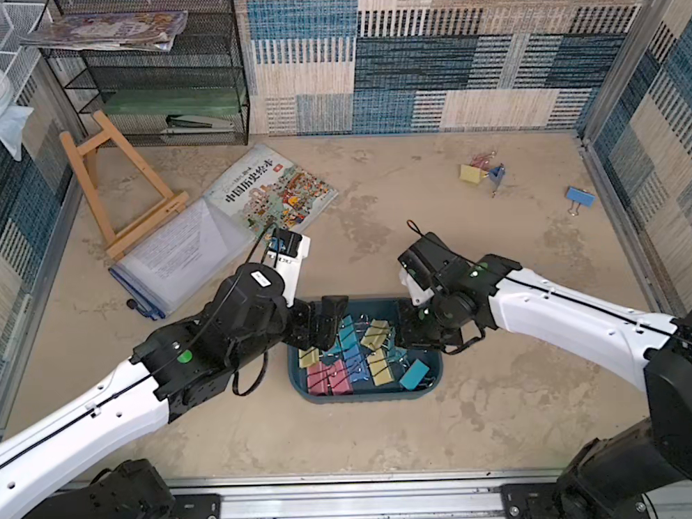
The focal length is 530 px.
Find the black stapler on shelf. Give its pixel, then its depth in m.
(175, 120), 1.124 m
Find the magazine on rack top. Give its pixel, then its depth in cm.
(156, 31), 88.5 cm
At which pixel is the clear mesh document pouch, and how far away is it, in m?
(166, 273), 1.005 m
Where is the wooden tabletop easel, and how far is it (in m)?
(117, 247), 0.992 m
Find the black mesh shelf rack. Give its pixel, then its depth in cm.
(191, 92), 110.5 cm
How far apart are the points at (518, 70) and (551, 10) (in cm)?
14.7
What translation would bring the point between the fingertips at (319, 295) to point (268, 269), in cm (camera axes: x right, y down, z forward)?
-5.7, -6.2, -16.8
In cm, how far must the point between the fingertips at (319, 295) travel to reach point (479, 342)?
22.4
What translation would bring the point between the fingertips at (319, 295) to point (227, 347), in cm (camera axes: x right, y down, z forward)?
-9.7, 1.3, -20.7
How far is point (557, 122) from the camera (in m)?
1.249
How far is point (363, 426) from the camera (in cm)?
84.4
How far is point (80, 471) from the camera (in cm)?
47.7
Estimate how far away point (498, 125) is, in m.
1.259
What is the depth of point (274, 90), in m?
1.163
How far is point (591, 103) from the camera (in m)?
1.202
